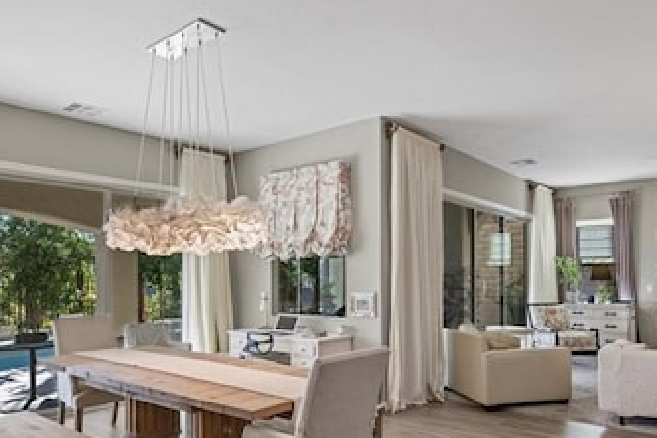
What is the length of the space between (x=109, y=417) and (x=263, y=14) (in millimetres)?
3854

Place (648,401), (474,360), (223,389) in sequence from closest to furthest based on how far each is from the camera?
(223,389)
(648,401)
(474,360)

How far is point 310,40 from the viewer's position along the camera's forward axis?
11.3 feet

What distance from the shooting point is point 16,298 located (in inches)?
186

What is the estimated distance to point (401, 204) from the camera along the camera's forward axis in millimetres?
5070

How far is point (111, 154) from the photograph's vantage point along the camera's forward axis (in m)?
5.43

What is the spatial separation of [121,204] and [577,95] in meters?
4.58

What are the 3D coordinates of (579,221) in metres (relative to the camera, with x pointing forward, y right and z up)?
(8.95, 4.52, -0.08)

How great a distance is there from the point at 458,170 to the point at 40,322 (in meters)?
4.89

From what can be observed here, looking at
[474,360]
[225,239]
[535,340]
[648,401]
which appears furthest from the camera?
[535,340]

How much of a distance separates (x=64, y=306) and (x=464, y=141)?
4.59 metres

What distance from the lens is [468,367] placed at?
5.06m

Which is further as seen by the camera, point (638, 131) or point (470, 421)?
point (638, 131)

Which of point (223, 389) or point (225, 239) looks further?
point (225, 239)

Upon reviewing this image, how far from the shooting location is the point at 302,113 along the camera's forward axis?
497 centimetres

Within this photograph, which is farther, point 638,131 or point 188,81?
point 638,131

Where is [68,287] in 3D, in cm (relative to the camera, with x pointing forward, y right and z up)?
(505, -251, -69)

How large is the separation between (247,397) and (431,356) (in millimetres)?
3121

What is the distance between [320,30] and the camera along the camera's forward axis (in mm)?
3307

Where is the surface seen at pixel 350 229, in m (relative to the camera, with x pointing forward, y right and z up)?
(5.16, 0.24, -0.13)

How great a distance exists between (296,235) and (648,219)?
20.3 ft

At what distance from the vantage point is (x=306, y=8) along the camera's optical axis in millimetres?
3045

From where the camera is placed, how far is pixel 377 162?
5.03 meters
